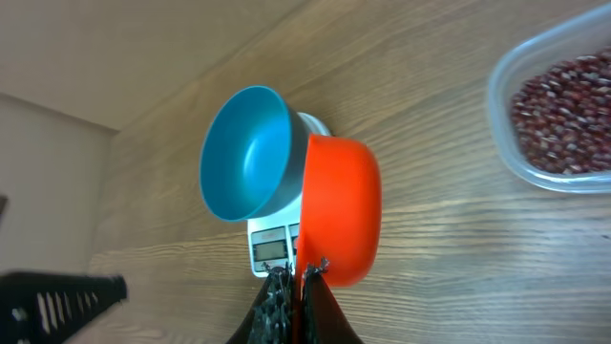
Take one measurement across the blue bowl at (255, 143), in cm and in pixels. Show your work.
Real span ≈ 16.5 cm
Edges: (245, 219), (262, 86)
Span in the image = sqrt((262 - 245)^2 + (219 - 86)^2) = 134 px
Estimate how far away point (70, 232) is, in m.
0.85
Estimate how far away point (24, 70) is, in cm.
65.9
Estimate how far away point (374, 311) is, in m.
0.33
